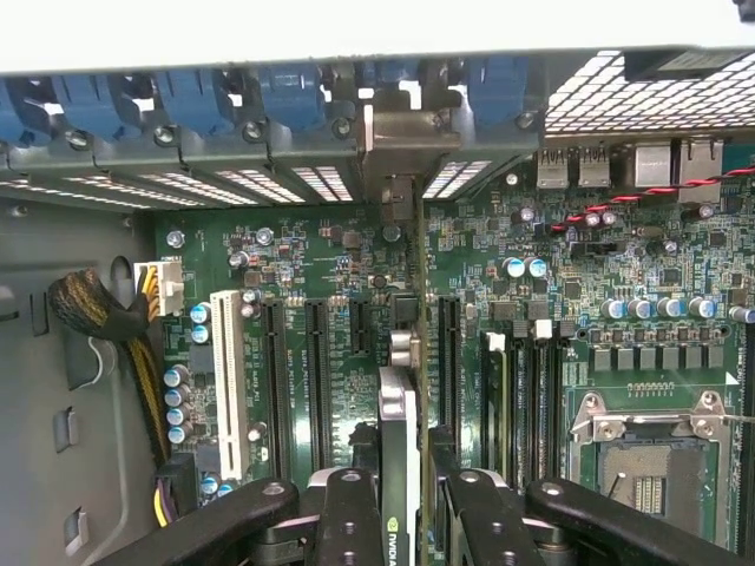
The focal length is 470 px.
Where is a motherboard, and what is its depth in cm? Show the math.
Position in the image: (588, 347)
Endpoints: (168, 317), (744, 365)
Size in pixels = √((744 - 168)² + (365 - 317)²) = 578 px
Actual size ≈ 27.4 cm
Depth = focal length × actual size / size in pixels = 470 × 27.4 / 578 = 22.3 cm
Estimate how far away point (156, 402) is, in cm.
21.3
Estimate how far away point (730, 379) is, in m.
0.218
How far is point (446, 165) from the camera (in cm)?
12.8
